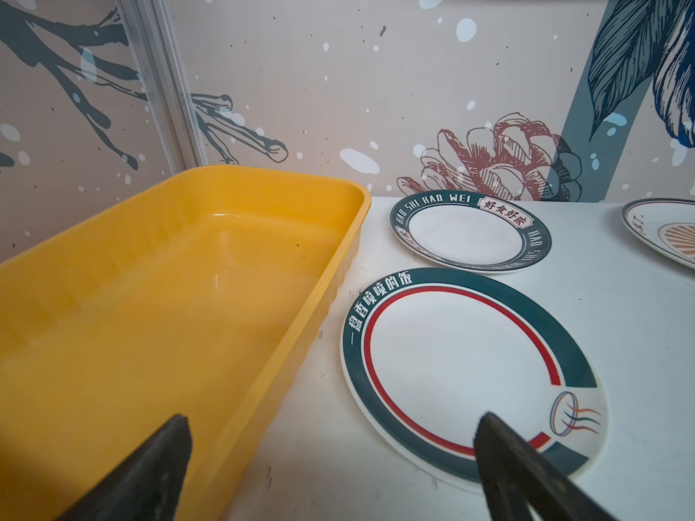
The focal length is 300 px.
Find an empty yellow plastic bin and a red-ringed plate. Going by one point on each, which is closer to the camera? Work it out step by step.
Empty yellow plastic bin: at (139, 320), depth ≈ 27.3 cm
Red-ringed plate: at (458, 365), depth ≈ 23.3 cm
Depths: 23.3 < 27.3
Closer: red-ringed plate
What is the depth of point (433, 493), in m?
0.17
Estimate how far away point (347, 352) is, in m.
0.23
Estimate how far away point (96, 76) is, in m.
0.33
